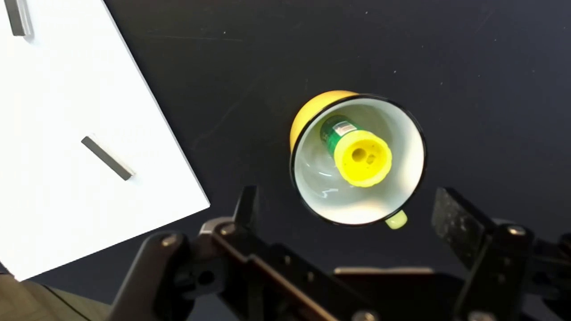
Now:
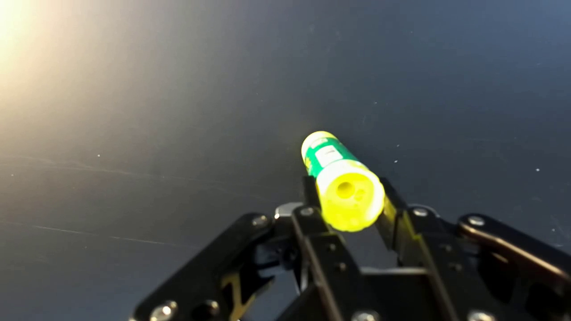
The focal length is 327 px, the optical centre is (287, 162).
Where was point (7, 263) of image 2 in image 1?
out of view
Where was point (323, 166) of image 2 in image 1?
moved
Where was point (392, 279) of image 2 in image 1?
on the gripper
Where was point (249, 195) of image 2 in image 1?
out of view
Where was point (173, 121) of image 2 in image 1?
out of view
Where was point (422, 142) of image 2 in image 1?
out of view
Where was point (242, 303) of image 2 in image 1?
on the gripper
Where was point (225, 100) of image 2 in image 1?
out of view
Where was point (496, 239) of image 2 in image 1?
on the gripper
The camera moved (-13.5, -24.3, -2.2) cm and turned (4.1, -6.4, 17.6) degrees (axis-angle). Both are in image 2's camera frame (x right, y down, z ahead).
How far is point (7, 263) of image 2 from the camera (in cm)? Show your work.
Same point in image 1: out of view, so can't triangulate
Depth by eye: about 28.0 cm
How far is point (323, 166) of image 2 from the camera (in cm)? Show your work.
Same point in image 1: it moved, so can't triangulate
Depth by eye: about 17.1 cm
